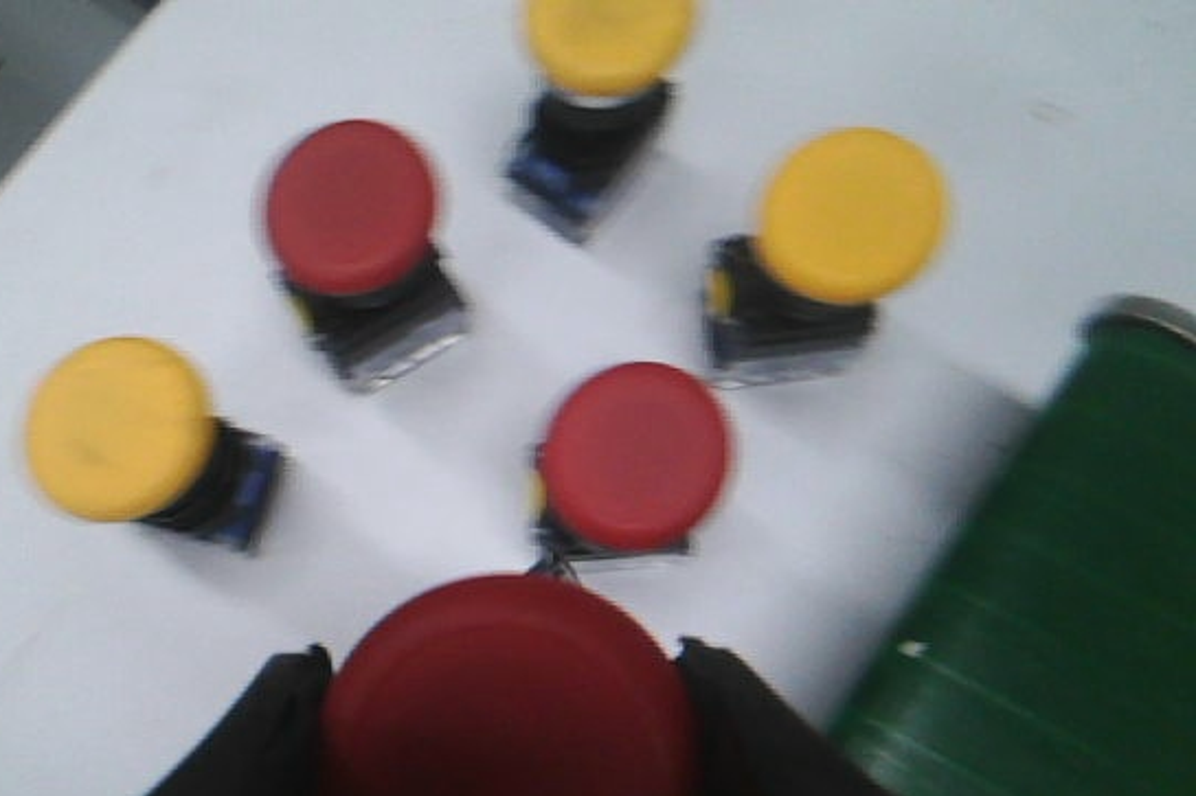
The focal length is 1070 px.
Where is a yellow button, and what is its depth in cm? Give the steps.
Position in the image: (121, 428)
Edge pixels: (51, 498), (187, 361)
Apparent size = √((187 − 51)² + (498 − 361)²) = 193 px
Physical size ≈ 3.8 cm
Distance = focal length × physical size ÷ apparent size = 1070 × 3.8 ÷ 193 = 21.1 cm
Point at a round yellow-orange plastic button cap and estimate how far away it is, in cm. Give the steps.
Position in the image: (608, 49)
Edge pixels: (532, 48), (681, 48)
Apparent size = 681 − 532 = 149 px
Physical size ≈ 3.1 cm
Distance = focal length × physical size ÷ apparent size = 1070 × 3.1 ÷ 149 = 22.3 cm
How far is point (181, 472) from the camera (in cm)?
21.6
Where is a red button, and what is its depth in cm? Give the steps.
Position in the image: (510, 762)
Edge pixels: (323, 783), (696, 783)
Apparent size = 696 − 323 = 373 px
Physical size ≈ 3.6 cm
Distance = focal length × physical size ÷ apparent size = 1070 × 3.6 ÷ 373 = 10.3 cm
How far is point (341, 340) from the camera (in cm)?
25.7
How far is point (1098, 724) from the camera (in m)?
0.201
